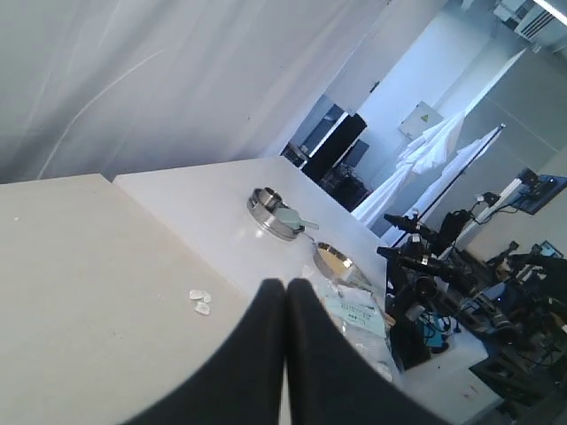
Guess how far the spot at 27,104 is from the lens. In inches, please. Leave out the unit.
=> 32.6
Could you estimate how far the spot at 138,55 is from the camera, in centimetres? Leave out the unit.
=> 99.2
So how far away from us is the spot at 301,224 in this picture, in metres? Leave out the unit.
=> 1.425
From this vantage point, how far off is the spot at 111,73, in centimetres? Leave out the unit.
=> 95.9
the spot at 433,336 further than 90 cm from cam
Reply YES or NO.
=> YES.
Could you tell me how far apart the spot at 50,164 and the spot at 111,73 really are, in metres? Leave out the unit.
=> 0.245
